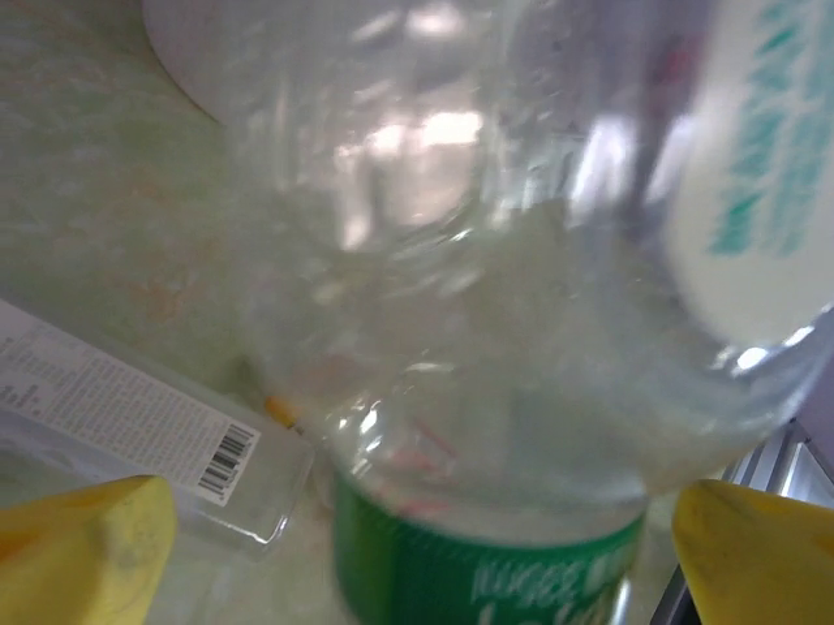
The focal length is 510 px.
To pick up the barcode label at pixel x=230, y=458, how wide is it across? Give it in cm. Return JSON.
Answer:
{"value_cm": 1.3}
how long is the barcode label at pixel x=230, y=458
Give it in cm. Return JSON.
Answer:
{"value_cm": 3.0}
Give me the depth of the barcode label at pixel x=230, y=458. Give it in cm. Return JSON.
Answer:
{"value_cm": 20.5}
